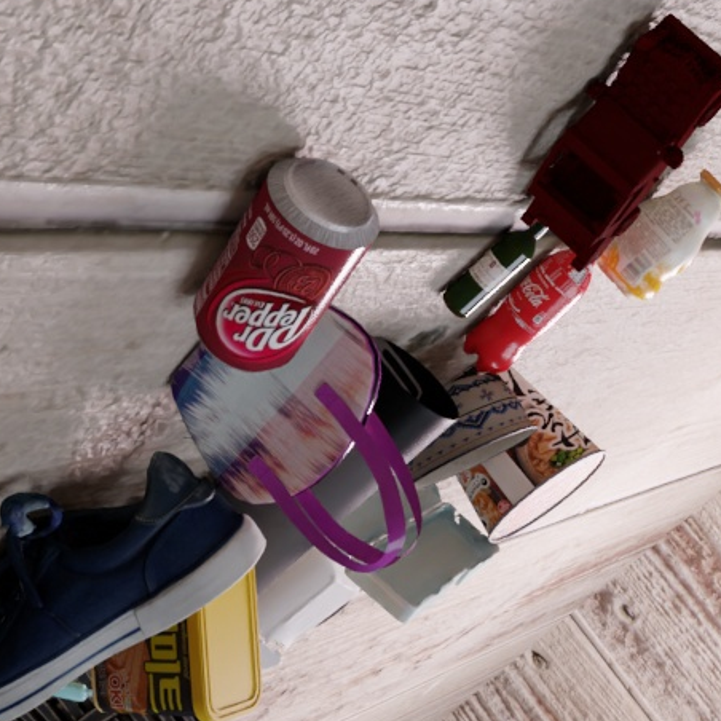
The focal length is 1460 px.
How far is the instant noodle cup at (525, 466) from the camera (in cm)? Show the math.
Opposite edges: (456, 380), (558, 506)
True span ≈ 13.9 cm
Apparent span = √((558 - 456)² + (506 - 380)²) = 162 px
Depth = focal length × true span / apparent span = 1460 × 13.9 / 162 = 125.3 cm
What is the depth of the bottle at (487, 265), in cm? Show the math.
Opposite edges: (449, 310), (542, 226)
True span ≈ 8.8 cm
Apparent span = √((542 - 449)² + (310 - 226)²) = 125 px
Depth = focal length × true span / apparent span = 1460 × 8.8 / 125 = 102.8 cm
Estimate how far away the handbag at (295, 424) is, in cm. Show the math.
Opposite edges: (324, 311), (390, 563)
True span ≈ 15.4 cm
Apparent span = √((390 - 324)² + (563 - 311)²) = 260 px
Depth = focal length × true span / apparent span = 1460 × 15.4 / 260 = 86.5 cm
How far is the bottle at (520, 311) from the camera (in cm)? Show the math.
Opposite edges: (591, 265), (483, 373)
True span ≈ 11.7 cm
Apparent span = √((591 - 483)² + (373 - 265)²) = 153 px
Depth = focal length × true span / apparent span = 1460 × 11.7 / 153 = 111.6 cm
